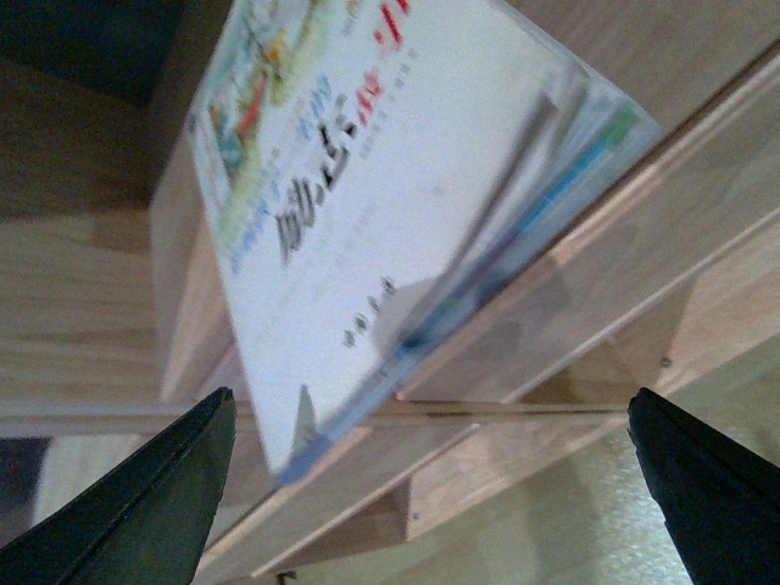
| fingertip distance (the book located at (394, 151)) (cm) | 6.3 |
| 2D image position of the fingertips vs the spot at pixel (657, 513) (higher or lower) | higher |
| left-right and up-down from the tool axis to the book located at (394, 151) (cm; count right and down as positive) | [-0.7, -4.1] |
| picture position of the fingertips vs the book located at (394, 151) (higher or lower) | lower |
